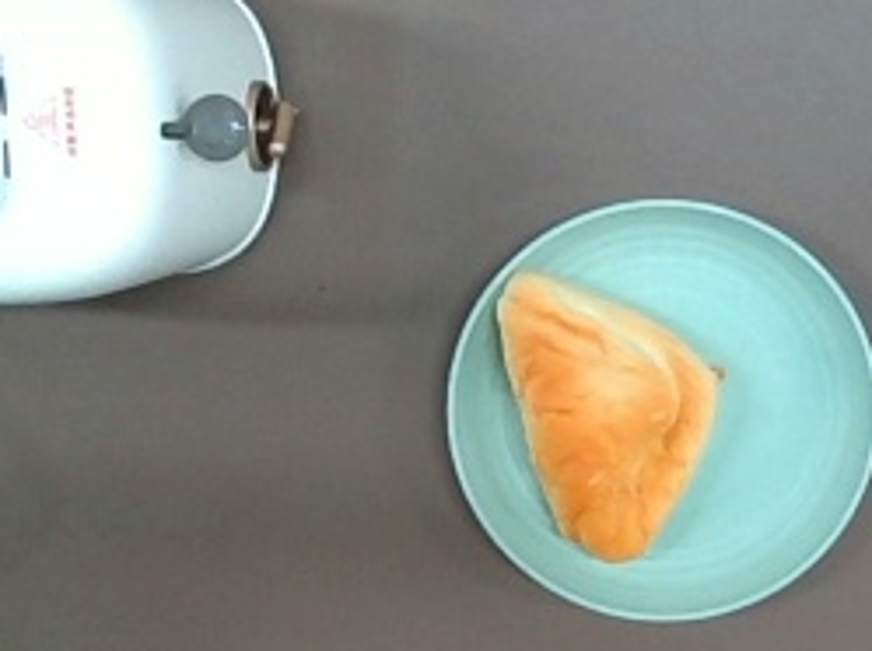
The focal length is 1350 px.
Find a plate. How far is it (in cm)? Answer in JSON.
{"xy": [723, 278], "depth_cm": 62.2}
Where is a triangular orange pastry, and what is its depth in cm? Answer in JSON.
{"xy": [621, 404], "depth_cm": 59.3}
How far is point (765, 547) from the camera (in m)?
0.640
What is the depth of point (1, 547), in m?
0.663
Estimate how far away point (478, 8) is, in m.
0.611
